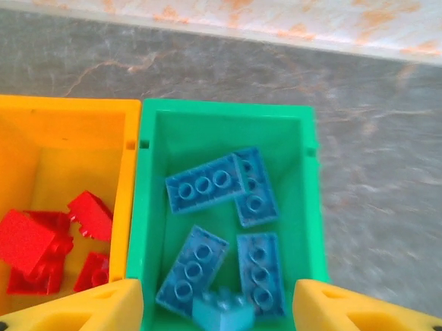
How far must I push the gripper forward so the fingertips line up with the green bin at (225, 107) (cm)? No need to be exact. 14 cm.
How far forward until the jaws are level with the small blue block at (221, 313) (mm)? 71 mm.
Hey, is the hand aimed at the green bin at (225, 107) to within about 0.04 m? Yes.
